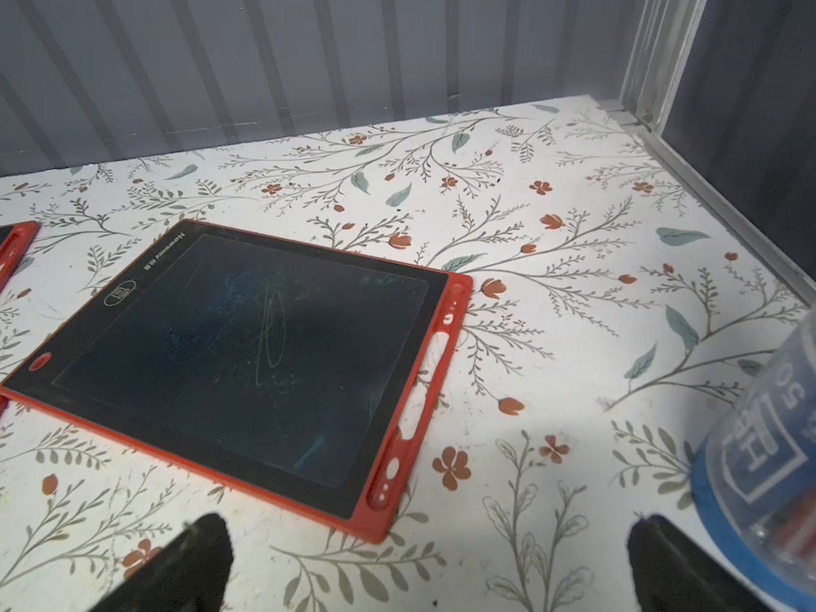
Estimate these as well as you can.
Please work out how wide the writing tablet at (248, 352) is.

About 14 cm, judging by the image.

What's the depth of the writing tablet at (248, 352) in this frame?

Roughly 22 cm from the viewpoint.

